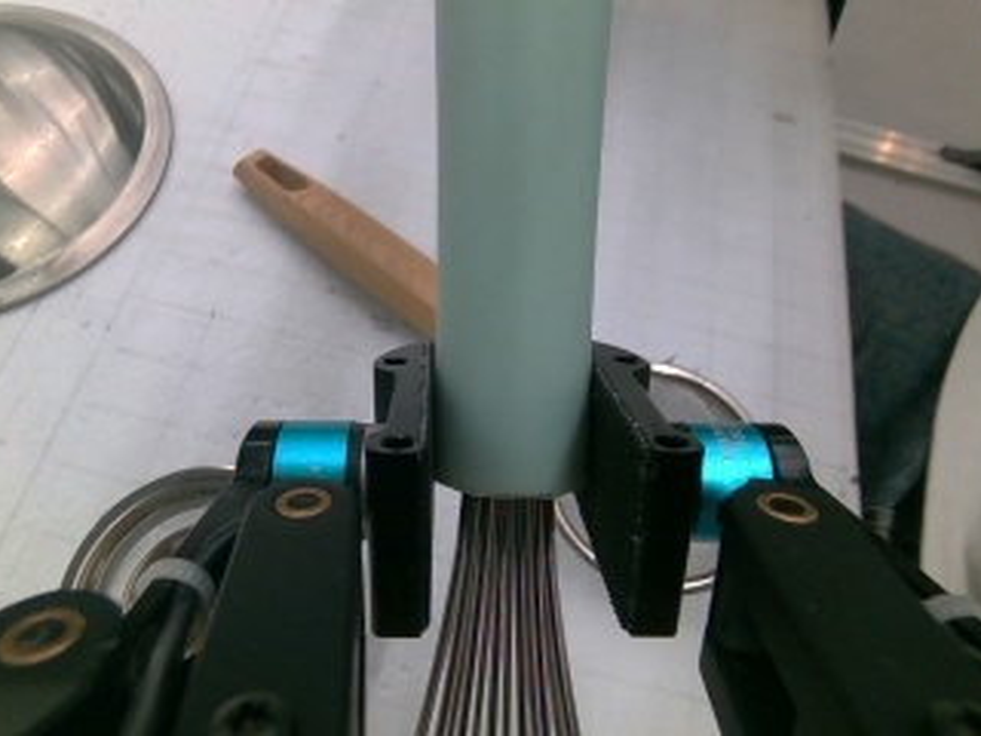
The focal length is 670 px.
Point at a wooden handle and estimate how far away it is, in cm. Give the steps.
Location: (393, 271)
Opposite edges: (326, 260), (364, 211)
Size in pixels = sqrt((364 - 326)^2 + (260 - 211)^2) = 62 px
Physical size ≈ 2.0 cm
Distance = focal length * physical size / size in pixels = 670 * 2.0 / 62 = 21.6 cm
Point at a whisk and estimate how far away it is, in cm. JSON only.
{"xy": [501, 679], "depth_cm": 8.7}
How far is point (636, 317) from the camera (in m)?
0.235
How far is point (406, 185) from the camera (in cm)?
25.2
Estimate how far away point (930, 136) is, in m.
1.234
